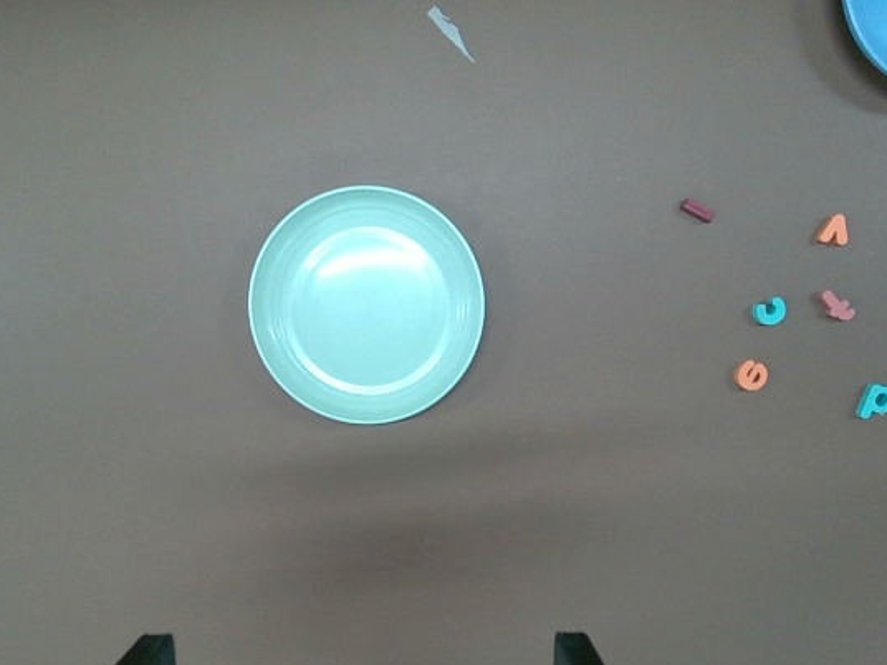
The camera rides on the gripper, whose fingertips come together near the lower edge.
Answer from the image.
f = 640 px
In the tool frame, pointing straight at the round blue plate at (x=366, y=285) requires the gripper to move up.
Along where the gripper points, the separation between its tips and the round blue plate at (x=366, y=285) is 0.40m.
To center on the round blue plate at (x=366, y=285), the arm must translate left.
